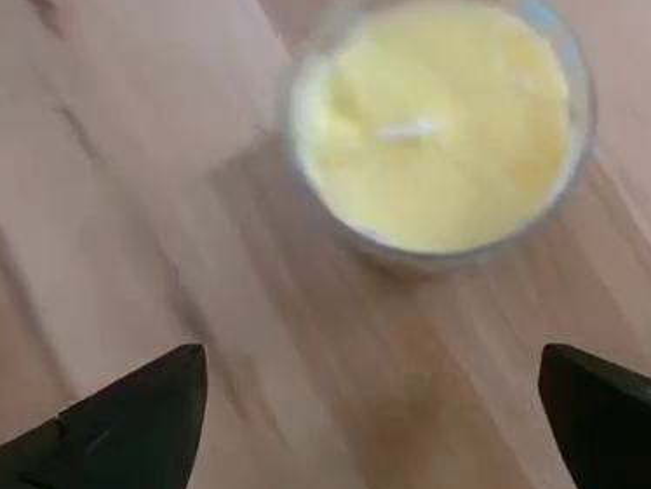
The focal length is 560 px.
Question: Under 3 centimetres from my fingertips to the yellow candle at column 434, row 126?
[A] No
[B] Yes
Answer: A

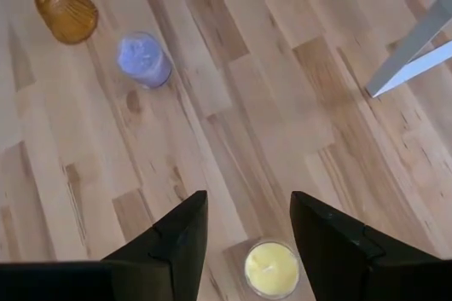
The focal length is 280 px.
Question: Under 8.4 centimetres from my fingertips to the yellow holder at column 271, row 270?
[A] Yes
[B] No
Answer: B

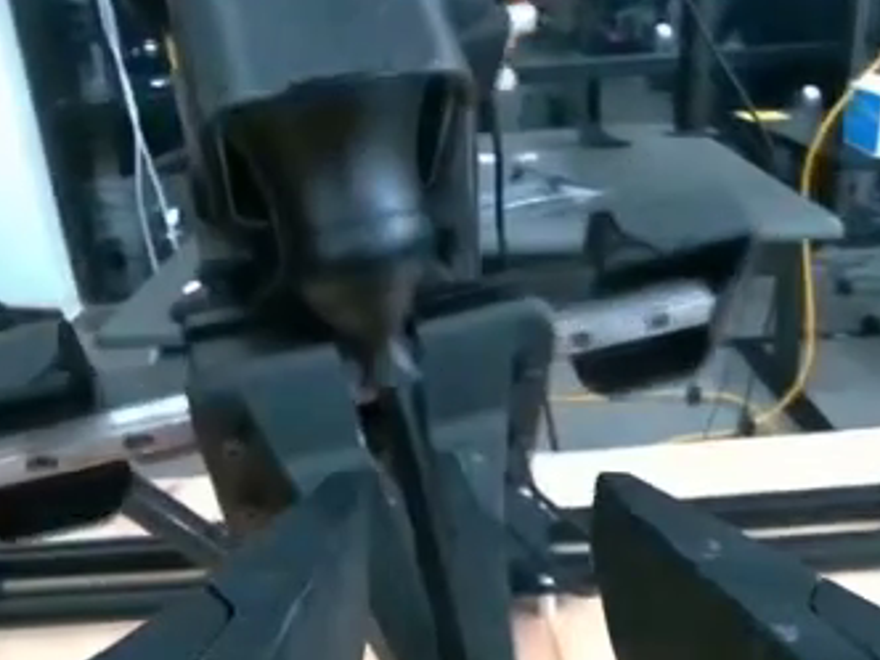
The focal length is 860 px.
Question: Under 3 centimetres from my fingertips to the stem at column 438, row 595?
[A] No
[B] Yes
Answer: A

